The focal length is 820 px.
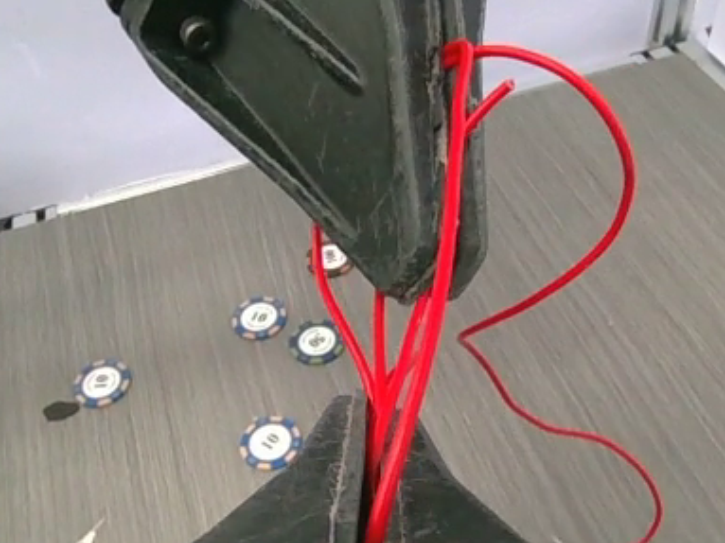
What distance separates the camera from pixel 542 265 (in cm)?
62.0

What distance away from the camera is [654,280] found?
1.964 ft

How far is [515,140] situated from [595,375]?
0.261 meters

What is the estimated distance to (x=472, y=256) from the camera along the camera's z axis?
145 mm

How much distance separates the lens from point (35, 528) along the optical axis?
1.669 feet

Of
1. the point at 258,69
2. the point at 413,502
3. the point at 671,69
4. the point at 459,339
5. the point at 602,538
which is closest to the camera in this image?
the point at 413,502

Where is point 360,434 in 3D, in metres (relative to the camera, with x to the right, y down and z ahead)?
(0.000, 0.025, 0.124)

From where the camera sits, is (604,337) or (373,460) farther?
(604,337)

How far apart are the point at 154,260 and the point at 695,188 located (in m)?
0.444

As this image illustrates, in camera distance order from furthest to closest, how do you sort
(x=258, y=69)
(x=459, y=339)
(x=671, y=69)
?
1. (x=671, y=69)
2. (x=459, y=339)
3. (x=258, y=69)

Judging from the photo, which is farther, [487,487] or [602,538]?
[487,487]

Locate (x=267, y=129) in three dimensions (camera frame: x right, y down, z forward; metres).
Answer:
(-0.018, -0.028, 0.163)

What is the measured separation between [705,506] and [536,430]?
110 millimetres

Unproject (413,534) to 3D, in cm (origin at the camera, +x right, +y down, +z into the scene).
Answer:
(0.5, 2.8, 8.5)

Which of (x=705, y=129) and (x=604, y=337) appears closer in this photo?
(x=604, y=337)

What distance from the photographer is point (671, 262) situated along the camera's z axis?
1.998 ft

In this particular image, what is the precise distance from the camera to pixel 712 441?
19.67 inches

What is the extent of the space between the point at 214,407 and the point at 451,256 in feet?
1.486

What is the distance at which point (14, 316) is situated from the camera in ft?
2.103

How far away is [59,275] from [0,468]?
0.180 meters

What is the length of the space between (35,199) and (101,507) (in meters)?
0.386

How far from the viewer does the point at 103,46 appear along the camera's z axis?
0.718 m

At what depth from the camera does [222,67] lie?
0.170 m
